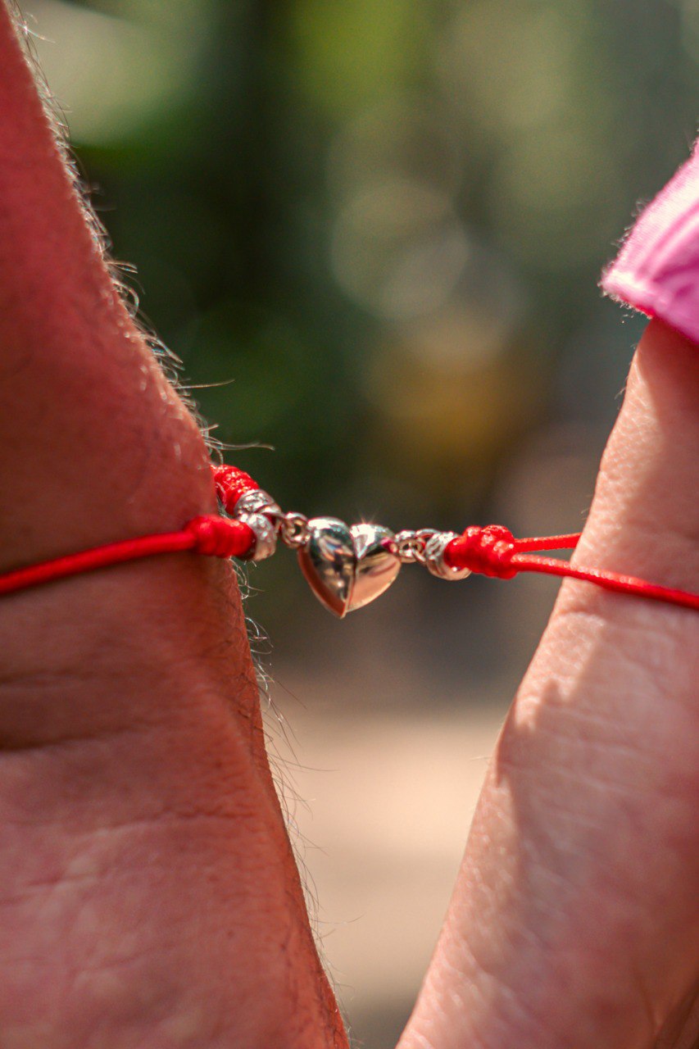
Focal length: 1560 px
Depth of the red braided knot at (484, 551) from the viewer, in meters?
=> Around 0.221 m
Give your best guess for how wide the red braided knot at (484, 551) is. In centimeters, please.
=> Around 0.7 cm
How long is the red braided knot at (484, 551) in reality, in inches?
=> Around 0.4 in
